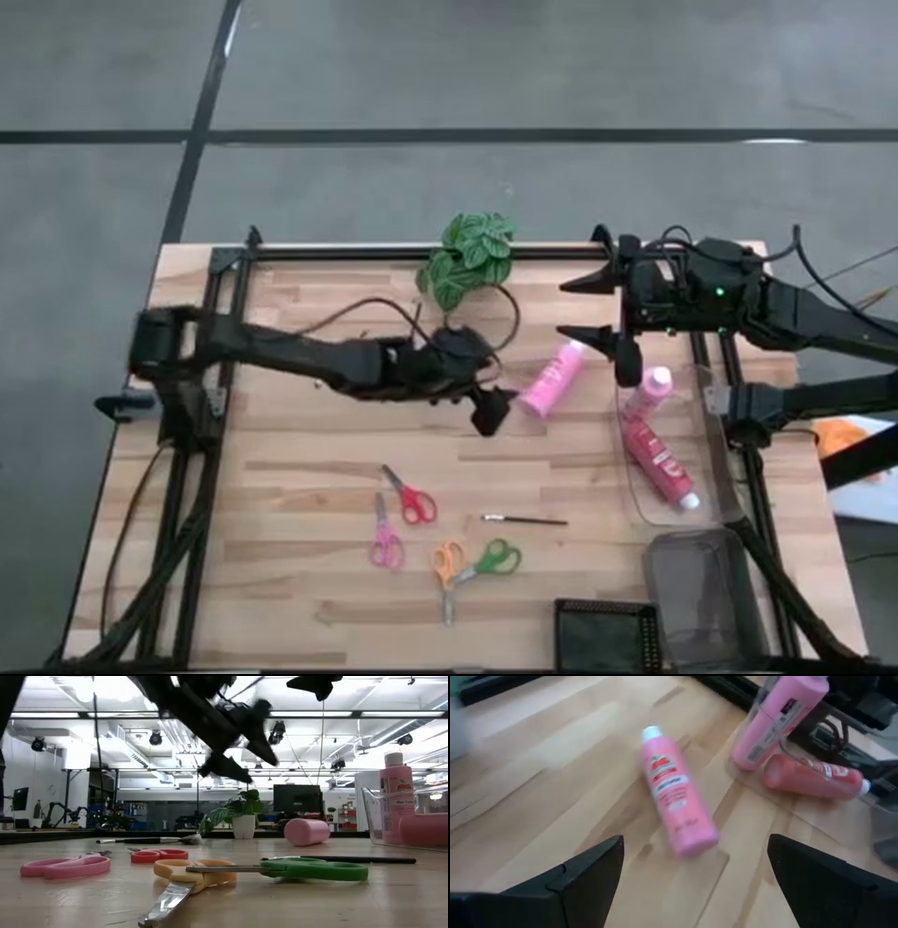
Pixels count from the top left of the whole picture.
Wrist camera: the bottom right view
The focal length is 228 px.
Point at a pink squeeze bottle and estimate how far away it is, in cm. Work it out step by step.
Position in the image: (674, 796)
Endpoints: (653, 799), (693, 781)
Size in the image = √((693 − 653)² + (799 − 781)²) = 44 px
Physical size ≈ 4.5 cm
Depth = focal length × physical size / size in the image = 228 × 4.5 / 44 = 23.3 cm
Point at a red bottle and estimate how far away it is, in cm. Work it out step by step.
Position in the image: (814, 778)
Endpoints: (814, 796), (820, 761)
Size in the image = √((820 − 814)² + (796 − 761)²) = 36 px
Physical size ≈ 4.8 cm
Depth = focal length × physical size / size in the image = 228 × 4.8 / 36 = 30.4 cm
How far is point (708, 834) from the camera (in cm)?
21.4
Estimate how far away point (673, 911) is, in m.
0.217
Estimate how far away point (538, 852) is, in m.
0.211
